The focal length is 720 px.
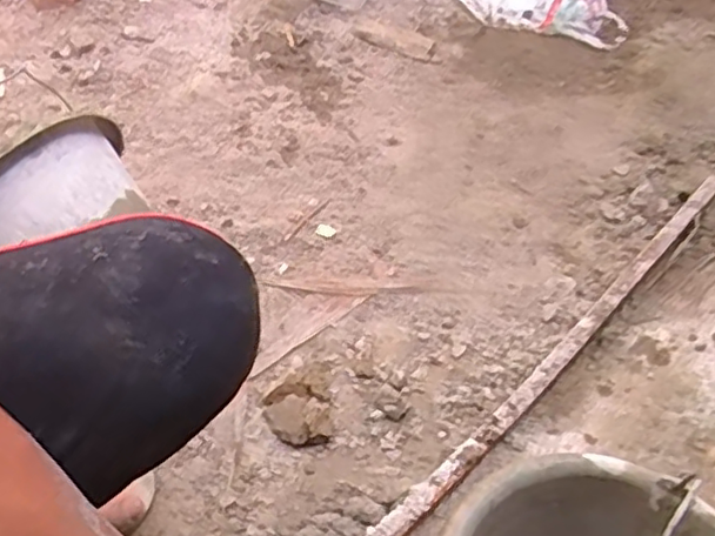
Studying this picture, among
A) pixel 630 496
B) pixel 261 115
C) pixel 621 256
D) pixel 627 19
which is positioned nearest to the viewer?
pixel 630 496

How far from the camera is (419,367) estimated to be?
826mm

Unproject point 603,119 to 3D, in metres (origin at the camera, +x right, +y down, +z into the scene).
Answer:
(0.376, -0.228, 1.159)

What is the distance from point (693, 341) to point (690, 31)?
0.706 metres

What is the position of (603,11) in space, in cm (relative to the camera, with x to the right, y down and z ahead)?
(43.4, -45.7, 134.6)

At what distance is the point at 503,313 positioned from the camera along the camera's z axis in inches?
35.24

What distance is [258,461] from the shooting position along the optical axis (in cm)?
72.9

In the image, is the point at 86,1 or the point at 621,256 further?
the point at 86,1

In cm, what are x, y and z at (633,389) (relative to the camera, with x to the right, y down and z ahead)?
(30.1, 13.5, 82.0)

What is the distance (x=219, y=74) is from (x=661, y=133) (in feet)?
2.247

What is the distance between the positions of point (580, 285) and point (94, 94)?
2.480 feet

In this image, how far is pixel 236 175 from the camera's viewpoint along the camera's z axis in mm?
1012

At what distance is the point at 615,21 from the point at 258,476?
3.370 ft

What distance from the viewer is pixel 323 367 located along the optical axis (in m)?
0.810

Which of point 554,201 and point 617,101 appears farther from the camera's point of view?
point 617,101

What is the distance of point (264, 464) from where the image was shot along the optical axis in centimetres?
72.7

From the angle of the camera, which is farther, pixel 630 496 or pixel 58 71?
pixel 58 71

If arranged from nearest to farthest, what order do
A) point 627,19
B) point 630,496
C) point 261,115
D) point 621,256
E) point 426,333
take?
point 630,496 → point 426,333 → point 621,256 → point 261,115 → point 627,19

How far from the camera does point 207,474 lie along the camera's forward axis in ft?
2.345

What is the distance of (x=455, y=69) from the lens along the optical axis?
3.965 feet

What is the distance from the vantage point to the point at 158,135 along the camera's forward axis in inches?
40.57

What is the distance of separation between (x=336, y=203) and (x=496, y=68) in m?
0.414

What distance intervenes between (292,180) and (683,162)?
561mm
